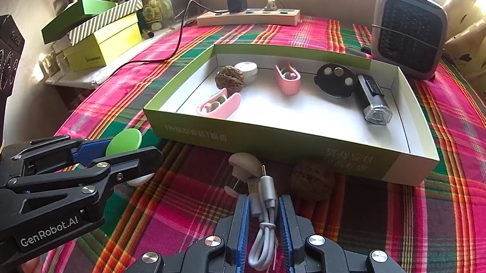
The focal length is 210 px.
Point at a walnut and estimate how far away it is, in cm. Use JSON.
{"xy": [312, 179], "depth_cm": 12.3}
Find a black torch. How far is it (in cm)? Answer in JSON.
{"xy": [373, 99], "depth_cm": 17.2}
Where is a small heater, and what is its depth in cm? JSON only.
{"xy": [410, 32], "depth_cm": 19.9}
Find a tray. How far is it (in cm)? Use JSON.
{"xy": [263, 139], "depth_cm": 13.8}
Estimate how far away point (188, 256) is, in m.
0.067
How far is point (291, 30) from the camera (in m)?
0.365
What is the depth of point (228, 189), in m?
0.135
